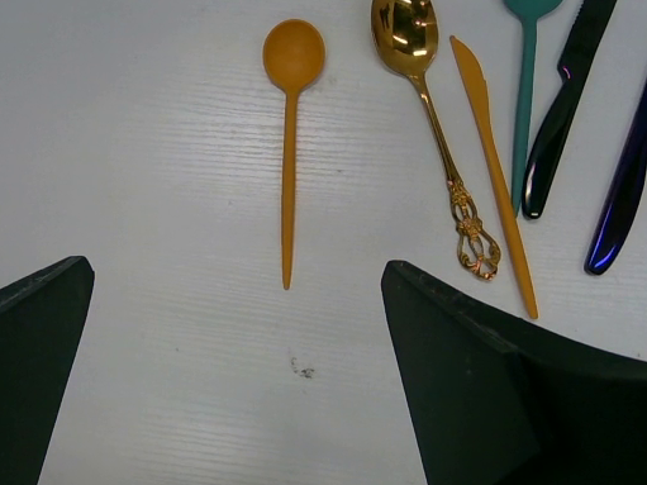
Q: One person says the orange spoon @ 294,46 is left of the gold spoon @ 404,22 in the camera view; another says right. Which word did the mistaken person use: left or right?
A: right
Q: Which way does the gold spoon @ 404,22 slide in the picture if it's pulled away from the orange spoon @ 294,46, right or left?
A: right
